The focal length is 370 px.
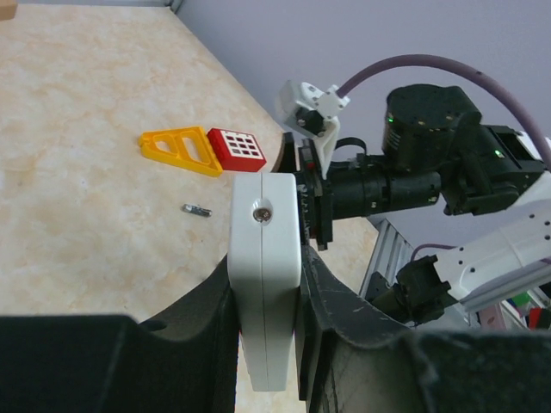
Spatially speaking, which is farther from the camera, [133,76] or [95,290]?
[133,76]

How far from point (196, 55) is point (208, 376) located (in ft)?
2.71

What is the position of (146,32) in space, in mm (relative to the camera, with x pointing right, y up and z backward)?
(-251, 340, -718)

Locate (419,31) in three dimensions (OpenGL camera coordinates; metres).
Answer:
(0.279, 0.339, -0.716)

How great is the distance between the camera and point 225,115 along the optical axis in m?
0.73

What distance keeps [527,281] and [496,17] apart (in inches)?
21.79

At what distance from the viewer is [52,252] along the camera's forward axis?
0.37 metres

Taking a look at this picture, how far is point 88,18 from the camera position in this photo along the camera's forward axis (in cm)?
62.7

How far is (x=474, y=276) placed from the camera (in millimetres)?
528

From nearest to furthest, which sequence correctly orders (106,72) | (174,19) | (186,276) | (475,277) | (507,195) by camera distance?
(507,195)
(186,276)
(475,277)
(106,72)
(174,19)

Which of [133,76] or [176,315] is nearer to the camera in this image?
[176,315]

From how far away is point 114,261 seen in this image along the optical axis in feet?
1.35

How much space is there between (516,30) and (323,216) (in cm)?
59.2

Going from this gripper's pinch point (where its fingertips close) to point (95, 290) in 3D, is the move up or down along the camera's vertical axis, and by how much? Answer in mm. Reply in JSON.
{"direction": "down", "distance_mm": 67}

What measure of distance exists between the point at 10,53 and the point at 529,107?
2.800 feet

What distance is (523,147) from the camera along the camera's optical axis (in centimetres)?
35.7

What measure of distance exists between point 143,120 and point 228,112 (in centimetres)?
21.2

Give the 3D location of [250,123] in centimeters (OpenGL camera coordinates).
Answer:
(-5.2, 17.3, -77.7)

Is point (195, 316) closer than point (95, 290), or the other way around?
point (195, 316)

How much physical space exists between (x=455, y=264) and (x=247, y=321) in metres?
0.51

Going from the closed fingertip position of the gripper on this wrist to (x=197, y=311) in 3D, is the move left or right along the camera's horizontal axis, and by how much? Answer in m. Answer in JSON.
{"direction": "left", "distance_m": 0.017}

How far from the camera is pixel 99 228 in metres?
0.42

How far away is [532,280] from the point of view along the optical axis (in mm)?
813

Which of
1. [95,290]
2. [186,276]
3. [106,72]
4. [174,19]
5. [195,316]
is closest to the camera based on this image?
[195,316]

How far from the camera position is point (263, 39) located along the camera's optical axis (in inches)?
33.08

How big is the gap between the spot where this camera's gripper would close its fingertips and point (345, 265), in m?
0.58

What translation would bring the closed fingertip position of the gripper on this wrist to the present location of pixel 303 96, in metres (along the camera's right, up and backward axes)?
(0.023, 0.106, -0.146)
